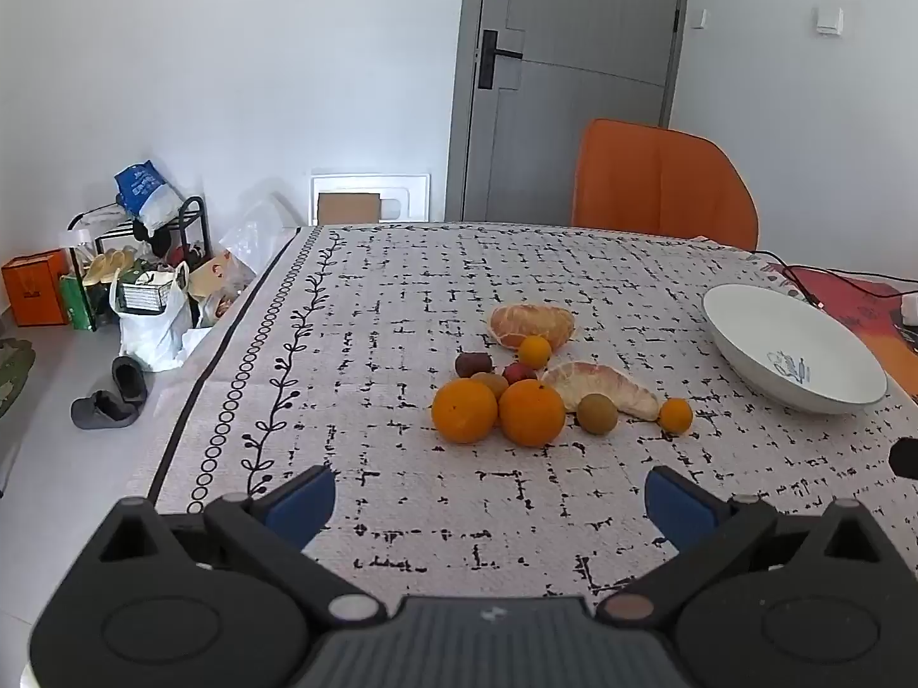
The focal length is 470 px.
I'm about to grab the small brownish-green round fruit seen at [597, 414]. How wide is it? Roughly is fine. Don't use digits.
three centimetres
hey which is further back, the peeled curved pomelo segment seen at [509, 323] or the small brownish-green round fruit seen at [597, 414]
the peeled curved pomelo segment
